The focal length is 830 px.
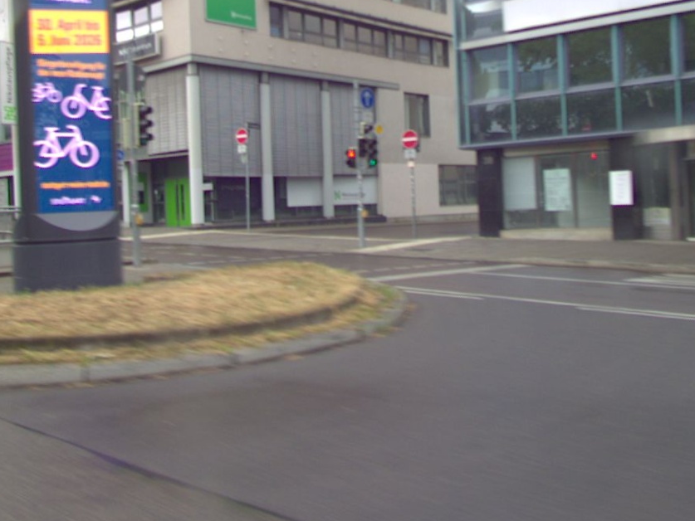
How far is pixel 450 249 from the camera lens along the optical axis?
933 inches

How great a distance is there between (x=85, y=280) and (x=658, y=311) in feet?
24.2

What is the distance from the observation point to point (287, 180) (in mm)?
38242

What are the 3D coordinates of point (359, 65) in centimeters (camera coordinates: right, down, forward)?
(57, -952, 4129)

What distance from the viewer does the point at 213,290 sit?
10.2 metres

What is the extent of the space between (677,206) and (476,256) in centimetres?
949

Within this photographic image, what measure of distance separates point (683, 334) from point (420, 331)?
2837mm

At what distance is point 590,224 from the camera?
95.7 feet

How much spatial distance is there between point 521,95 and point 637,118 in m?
3.49

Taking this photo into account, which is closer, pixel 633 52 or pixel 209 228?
pixel 633 52

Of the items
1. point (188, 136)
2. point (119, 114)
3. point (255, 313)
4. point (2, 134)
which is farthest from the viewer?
point (2, 134)

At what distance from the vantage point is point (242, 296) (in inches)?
385

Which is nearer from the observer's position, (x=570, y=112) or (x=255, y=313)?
(x=255, y=313)

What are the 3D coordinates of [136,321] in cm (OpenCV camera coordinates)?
(-216, 60, 840)

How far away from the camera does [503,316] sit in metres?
11.0

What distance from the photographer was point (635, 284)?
49.6 feet

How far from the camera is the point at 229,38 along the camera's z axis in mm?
34318

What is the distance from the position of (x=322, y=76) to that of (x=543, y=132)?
55.1ft

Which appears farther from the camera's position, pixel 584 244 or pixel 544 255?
pixel 584 244

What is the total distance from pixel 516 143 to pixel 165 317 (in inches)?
711

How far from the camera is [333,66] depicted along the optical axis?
39651 mm

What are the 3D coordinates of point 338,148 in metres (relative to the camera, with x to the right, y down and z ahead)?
(-0.47, -5.38, 40.50)

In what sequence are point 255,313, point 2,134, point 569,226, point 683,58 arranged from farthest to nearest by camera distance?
point 2,134 → point 569,226 → point 683,58 → point 255,313
